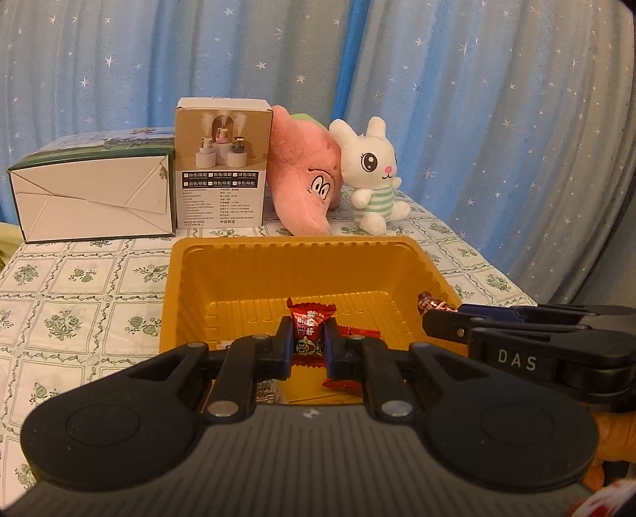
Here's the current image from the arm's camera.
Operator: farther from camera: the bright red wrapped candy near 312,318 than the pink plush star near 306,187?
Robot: No
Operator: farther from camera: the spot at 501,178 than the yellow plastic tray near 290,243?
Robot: Yes
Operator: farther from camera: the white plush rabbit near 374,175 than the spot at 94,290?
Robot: Yes
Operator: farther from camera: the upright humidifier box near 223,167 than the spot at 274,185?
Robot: No
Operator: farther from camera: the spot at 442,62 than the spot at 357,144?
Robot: Yes
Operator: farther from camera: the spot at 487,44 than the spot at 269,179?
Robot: Yes
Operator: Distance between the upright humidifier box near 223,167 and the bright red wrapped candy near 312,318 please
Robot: About 314 millimeters.
